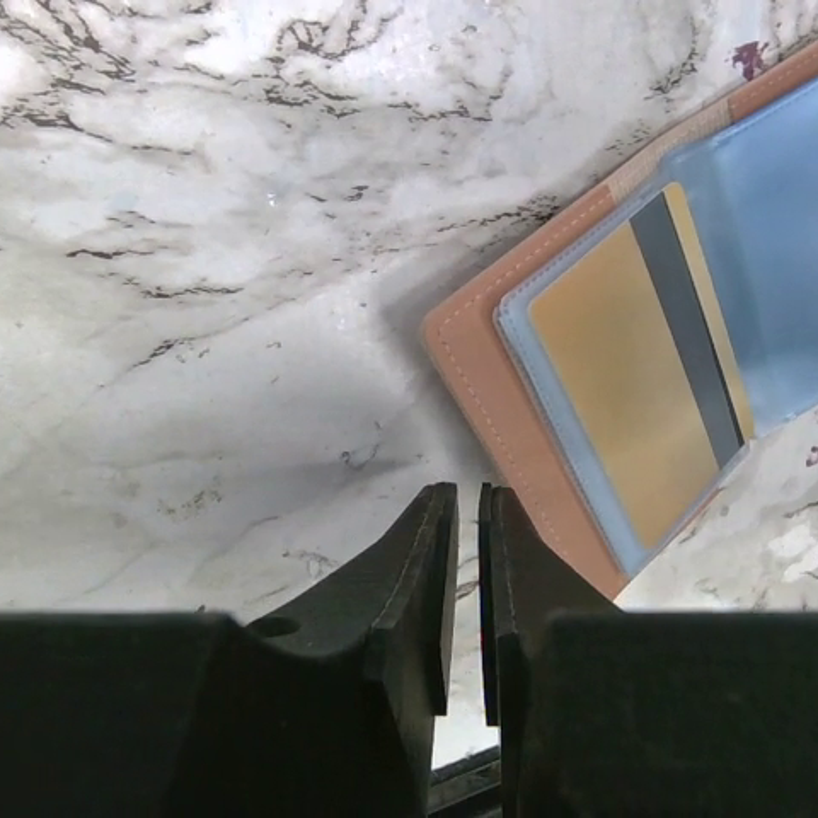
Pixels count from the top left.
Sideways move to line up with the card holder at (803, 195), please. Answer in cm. 8.7 right
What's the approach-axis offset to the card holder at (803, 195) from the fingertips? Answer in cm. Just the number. 7.7
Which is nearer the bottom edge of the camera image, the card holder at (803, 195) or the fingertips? the fingertips
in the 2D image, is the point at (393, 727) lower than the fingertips yes
